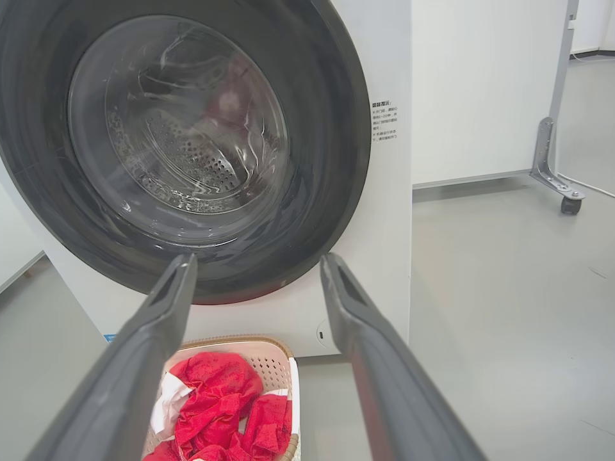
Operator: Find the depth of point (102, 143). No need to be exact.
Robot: 17 in
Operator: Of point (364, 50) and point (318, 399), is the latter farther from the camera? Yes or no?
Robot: yes
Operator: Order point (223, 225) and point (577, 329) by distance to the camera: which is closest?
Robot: point (223, 225)
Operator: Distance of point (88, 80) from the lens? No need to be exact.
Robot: 15 in
